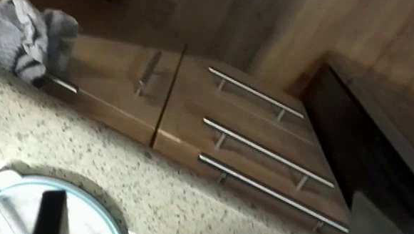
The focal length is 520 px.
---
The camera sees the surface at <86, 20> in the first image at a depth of 1.00 m.
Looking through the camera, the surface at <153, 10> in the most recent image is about 1.32 m away.
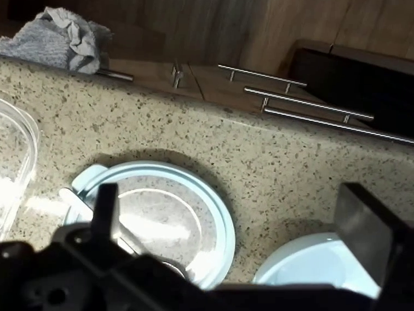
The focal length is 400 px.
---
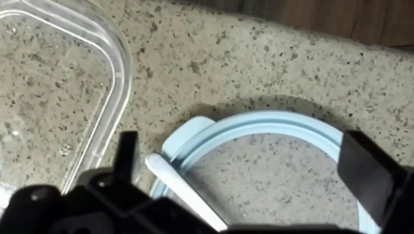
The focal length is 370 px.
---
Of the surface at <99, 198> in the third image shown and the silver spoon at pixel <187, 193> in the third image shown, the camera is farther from the silver spoon at pixel <187, 193> in the third image shown.
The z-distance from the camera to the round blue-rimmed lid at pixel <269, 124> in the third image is 0.28 m.
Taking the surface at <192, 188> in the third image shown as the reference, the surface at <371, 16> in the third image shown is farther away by 0.91 m.
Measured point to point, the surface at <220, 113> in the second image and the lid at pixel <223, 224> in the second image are 0.12 m apart.
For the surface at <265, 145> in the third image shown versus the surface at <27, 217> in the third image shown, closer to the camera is the surface at <27, 217> in the third image shown.
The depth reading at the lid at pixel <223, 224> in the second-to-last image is 0.43 m.
